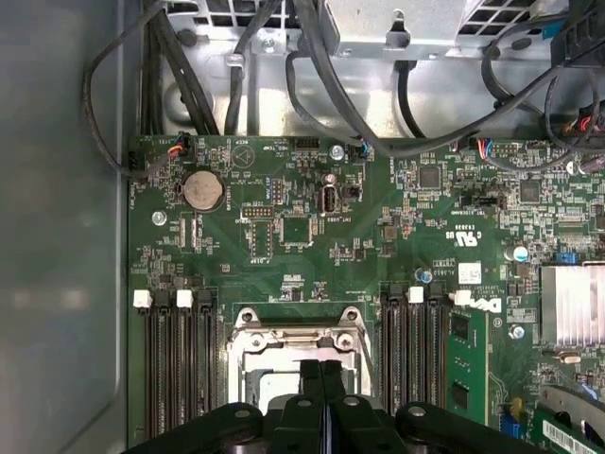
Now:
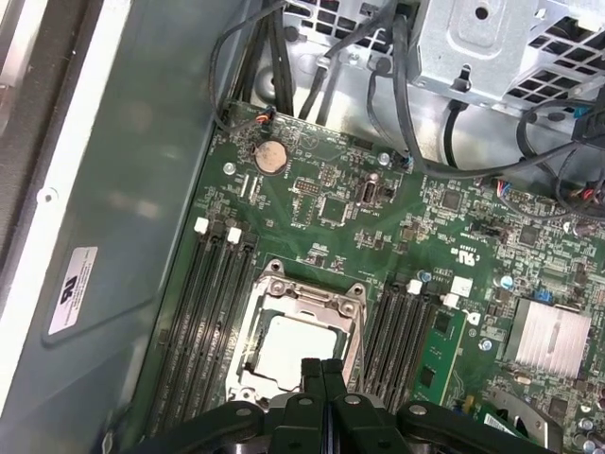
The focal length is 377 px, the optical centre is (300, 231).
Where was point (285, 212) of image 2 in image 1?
[240, 249]
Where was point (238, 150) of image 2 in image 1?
[164, 194]
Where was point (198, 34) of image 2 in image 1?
[42, 73]
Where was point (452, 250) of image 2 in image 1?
[447, 234]
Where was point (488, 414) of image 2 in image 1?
[545, 421]
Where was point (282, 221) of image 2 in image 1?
[239, 261]
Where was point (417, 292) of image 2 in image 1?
[420, 300]
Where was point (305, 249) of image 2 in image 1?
[276, 285]
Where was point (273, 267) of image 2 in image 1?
[245, 317]
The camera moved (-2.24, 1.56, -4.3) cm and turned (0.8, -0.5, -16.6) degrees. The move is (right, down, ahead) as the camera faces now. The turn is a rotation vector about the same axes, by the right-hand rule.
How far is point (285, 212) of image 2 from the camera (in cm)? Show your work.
In image 1: (240, 249)
Lens distortion: small
Corrected for the turn = (240, 249) rotated by (-0.8, 0.5, 16.6) degrees = (240, 237)
Parallax in x = 240 - 285 = -45 px
Pixels from centre = 240 - 300 = -60 px
Depth = (focal length · move right - pixels from centre · move ahead) / parallax = (377 · (-2.24) - (-60) · (-4.3)) / (-45) = (-844.48 - 258) / (-45) = -1102.48 / (-45) = 24.5 cm
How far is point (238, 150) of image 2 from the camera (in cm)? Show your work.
In image 1: (164, 194)
Lens distortion: small
Corrected for the turn = (164, 194) rotated by (-0.8, 0.5, 16.6) degrees = (183, 163)
Parallax in x = 183 - 238 = -55 px
Pixels from centre = 183 - 300 = -117 px
Depth = (focal length · move right - pixels from centre · move ahead) / parallax = (377 · (-2.24) - (-117) · (-4.3)) / (-55) = (-844.48 - 503.1) / (-55) = -1347.58 / (-55) = 24.5 cm
